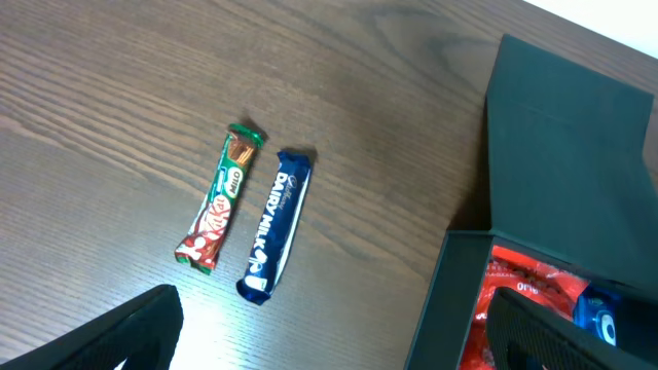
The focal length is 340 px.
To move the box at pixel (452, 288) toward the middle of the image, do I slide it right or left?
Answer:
Left
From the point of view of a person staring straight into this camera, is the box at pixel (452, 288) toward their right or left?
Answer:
Left
